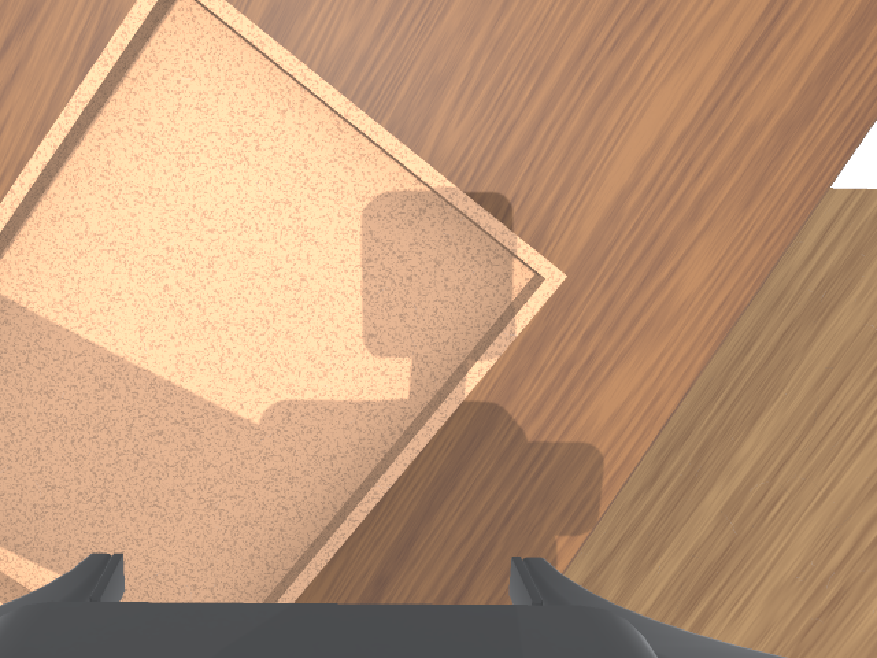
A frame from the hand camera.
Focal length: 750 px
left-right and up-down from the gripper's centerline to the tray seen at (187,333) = left by 4.5 centimeters; up by 1.9 centimeters
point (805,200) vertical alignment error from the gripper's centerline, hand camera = up by 6.3 centimeters
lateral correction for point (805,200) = right
